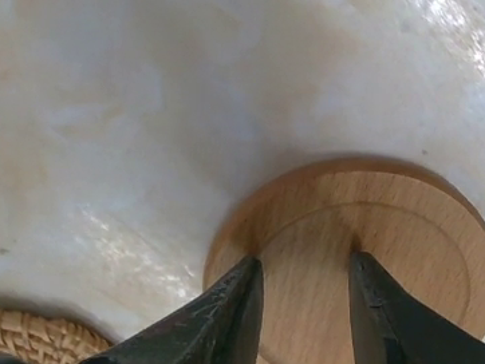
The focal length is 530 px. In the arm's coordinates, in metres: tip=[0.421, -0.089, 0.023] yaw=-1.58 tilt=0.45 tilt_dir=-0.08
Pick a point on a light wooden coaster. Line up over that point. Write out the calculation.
Light wooden coaster: at (425, 230)
Spot straight below the gripper: (303, 256)
Offset right in the picture ≈ 0.035 m
Offset up in the picture ≈ 0.009 m
Picture right, in the arm's axes = (cos(yaw), sin(yaw)) = (cos(-1.58), sin(-1.58)) = (-0.009, -1.000)
Picture up, in the arm's axes = (-sin(yaw), cos(yaw)) = (1.000, -0.009)
Move = offset right · picture right + offset up · picture up = 0.035 · (-0.009, -1.000) + 0.009 · (1.000, -0.009) = (0.009, -0.035) m
New position = tip + move = (0.421, -0.089) + (0.009, -0.035) = (0.430, -0.124) m
Distance to move = √(0.009² + (-0.035)²) = 0.036 m
Lined up to begin with (within 0.02 m)? 0.036 ≥ 0.02, so no
